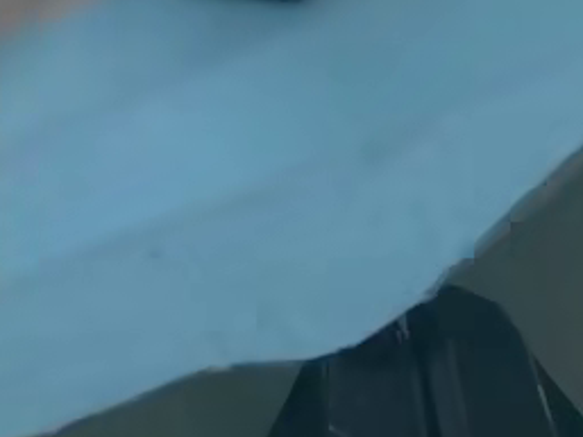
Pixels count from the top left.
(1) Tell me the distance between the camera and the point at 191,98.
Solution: Roughly 14.8 cm.
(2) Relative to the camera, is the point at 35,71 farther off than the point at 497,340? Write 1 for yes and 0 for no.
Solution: 1
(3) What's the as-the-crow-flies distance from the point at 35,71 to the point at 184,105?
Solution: The distance is about 4.3 cm.
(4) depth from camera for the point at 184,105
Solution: About 14.7 cm.
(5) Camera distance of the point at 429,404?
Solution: Depth: 7.0 cm.
